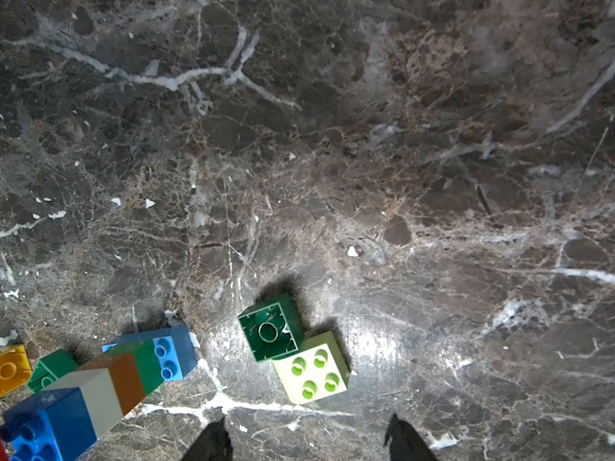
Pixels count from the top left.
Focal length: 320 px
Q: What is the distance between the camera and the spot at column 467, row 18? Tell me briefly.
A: Approximately 17.4 centimeters.
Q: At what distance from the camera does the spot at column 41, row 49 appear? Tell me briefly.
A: Approximately 23.3 centimeters.
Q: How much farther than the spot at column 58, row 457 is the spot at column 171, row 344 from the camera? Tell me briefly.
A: Just about 7.0 centimeters.
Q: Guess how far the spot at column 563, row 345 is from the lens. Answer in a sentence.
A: The depth is 18.2 centimeters.
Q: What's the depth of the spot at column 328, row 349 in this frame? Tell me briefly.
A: Depth: 19.4 centimeters.
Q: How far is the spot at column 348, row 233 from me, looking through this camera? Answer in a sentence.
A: The camera is 20.1 centimeters from the spot at column 348, row 233.
